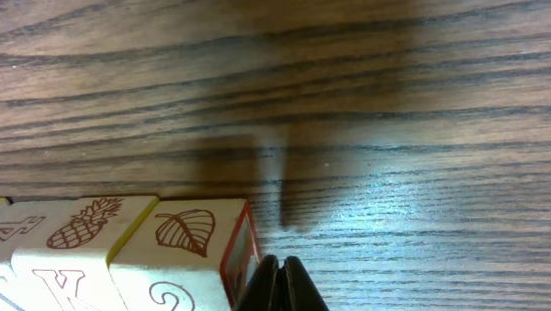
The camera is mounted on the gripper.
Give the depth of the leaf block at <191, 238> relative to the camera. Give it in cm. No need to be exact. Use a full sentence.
The leaf block at <191, 238> has a depth from the camera of 9 cm.
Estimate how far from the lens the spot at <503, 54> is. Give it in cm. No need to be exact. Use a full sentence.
The spot at <503, 54> appears at a camera distance of 7 cm.
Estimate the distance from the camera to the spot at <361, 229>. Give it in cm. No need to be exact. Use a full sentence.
From the viewpoint of this photo, the spot at <361, 229> is 10 cm away.
